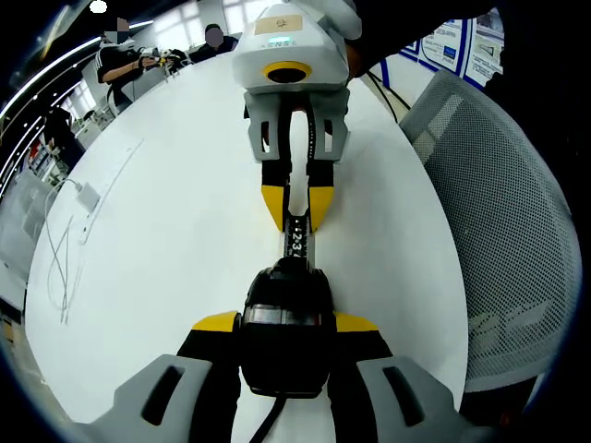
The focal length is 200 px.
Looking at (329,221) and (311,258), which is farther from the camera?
(329,221)

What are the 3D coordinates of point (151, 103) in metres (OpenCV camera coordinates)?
(-0.590, -0.512, 0.550)

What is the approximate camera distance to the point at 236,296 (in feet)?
0.544

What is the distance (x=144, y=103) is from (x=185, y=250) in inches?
36.43

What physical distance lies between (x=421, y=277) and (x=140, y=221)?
0.358 m

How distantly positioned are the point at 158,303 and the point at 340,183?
250 mm

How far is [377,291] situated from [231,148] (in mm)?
276

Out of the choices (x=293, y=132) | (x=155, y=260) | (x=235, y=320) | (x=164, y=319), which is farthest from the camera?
(x=293, y=132)

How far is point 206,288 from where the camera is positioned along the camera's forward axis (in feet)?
0.557

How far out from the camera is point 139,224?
0.711ft

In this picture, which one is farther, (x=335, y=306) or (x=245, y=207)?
(x=245, y=207)

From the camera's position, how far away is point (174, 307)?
0.521 ft

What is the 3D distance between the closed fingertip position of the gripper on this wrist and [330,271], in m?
0.068

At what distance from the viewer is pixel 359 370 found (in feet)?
0.176

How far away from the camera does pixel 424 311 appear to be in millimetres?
144

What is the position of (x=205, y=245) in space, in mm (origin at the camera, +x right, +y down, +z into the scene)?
(-91, 23, 194)

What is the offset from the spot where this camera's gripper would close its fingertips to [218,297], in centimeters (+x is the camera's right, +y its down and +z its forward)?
(-7.2, 1.0, 4.9)

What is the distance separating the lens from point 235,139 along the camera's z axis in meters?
0.290

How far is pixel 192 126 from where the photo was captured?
341 millimetres

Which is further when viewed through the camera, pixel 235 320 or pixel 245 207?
pixel 245 207

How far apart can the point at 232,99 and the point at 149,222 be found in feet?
1.172

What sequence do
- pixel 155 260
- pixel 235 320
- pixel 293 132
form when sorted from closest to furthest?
pixel 235 320, pixel 155 260, pixel 293 132

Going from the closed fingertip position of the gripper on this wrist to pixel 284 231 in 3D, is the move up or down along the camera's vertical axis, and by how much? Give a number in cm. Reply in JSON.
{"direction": "up", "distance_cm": 5.2}

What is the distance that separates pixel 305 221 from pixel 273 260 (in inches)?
1.96

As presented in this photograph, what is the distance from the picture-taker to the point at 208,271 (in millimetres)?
179

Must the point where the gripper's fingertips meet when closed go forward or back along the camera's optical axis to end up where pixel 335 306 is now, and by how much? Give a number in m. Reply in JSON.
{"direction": "forward", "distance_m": 0.042}

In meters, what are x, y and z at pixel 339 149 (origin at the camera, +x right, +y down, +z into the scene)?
(0.041, -0.064, 0.154)
